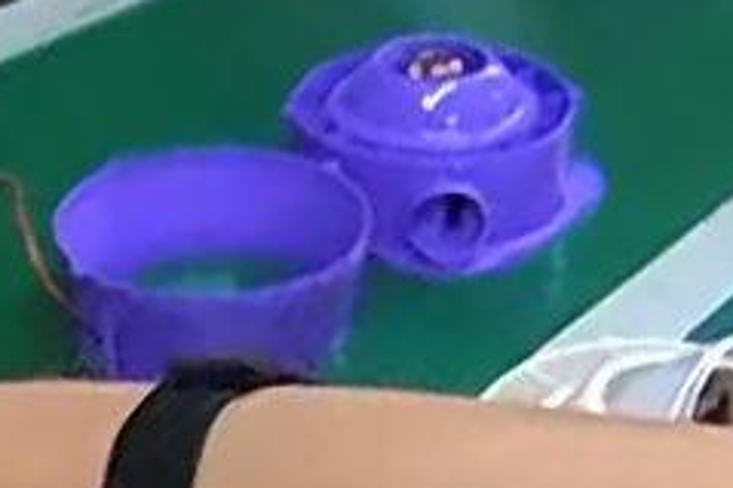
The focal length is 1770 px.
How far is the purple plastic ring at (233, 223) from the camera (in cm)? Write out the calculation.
Endpoints: (54, 245), (371, 245)
Real span: about 13.5 cm
Span in the image = 371 - 54 = 317 px
Depth = focal length * real span / span in the image = 1770 * 13.5 / 317 = 75.4 cm
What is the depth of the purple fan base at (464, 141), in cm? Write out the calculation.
Endpoints: (282, 115), (581, 115)
Real span: about 13.7 cm
Span in the image = 581 - 282 = 299 px
Depth = focal length * real span / span in the image = 1770 * 13.7 / 299 = 81.1 cm
